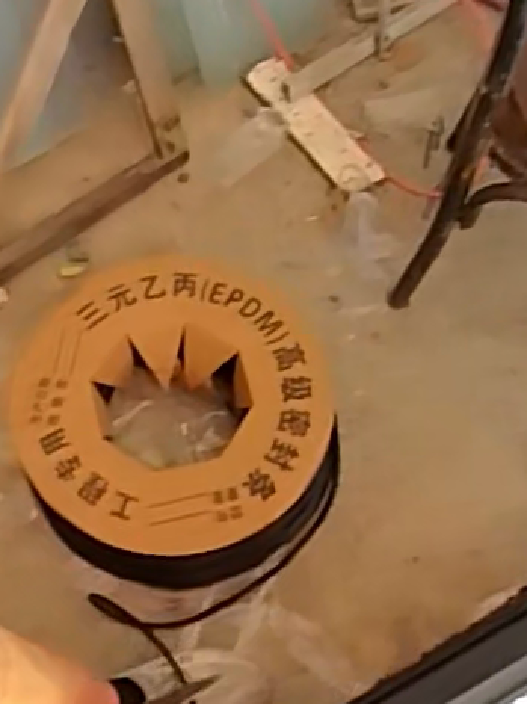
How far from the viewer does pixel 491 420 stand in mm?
1499

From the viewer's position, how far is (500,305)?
1609 millimetres

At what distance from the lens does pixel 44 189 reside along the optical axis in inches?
64.53

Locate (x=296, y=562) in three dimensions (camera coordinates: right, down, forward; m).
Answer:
(0.046, 0.304, 1.380)

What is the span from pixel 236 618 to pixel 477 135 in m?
0.728

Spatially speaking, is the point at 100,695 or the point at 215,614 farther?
the point at 215,614

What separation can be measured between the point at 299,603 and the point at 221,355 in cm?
37.1

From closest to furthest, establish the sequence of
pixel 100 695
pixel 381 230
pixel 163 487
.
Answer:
pixel 100 695
pixel 163 487
pixel 381 230

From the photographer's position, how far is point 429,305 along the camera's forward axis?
159.1 cm

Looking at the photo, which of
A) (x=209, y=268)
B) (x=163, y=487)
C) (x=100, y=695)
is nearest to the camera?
(x=100, y=695)

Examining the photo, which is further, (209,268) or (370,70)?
(370,70)

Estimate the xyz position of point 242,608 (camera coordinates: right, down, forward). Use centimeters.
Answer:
(-3.1, 36.2, 134.7)

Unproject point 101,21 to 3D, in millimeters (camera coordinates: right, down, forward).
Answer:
(-293, -600, 1666)

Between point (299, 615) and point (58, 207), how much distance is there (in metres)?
0.805

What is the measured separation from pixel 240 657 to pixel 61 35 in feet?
2.987

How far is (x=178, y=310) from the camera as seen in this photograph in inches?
54.84

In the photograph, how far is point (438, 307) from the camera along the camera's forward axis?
1.593m

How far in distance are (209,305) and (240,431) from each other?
20.2 cm

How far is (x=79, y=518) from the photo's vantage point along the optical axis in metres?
1.280

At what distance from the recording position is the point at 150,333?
1387 mm

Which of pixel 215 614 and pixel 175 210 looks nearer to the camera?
pixel 215 614

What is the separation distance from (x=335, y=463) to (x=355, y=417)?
10.0 centimetres

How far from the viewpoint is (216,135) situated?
5.494 feet
